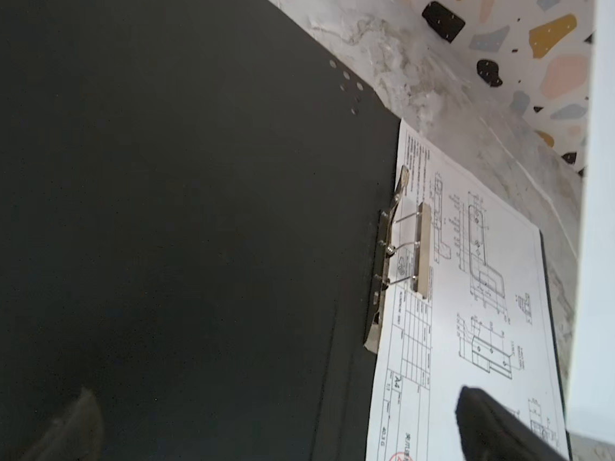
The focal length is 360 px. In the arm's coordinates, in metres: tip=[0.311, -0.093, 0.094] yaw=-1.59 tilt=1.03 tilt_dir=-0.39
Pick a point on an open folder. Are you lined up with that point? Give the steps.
Open folder: at (61, 204)
Going straight down, the gripper lands at: (180, 411)
Offset right in the image ≈ -0.063 m
Offset up in the image ≈ 0.078 m
Image right, in the arm's axes = (cos(yaw), sin(yaw)) = (cos(-1.59), sin(-1.59)) = (-0.019, -1.000)
Image up, in the arm's axes = (-sin(yaw), cos(yaw)) = (1.000, -0.019)
Move = offset right × image right + offset up × image up = -0.063 × (-0.019, -1.000) + 0.078 × (1.000, -0.019) = (0.079, 0.062) m
Goal = tip + move = (0.311, -0.093) + (0.079, 0.062) = (0.390, -0.031) m
Distance to move = √(0.079² + 0.062²) = 0.100 m
Lined up (within 0.02 m)? 0.100 ≥ 0.02, so no
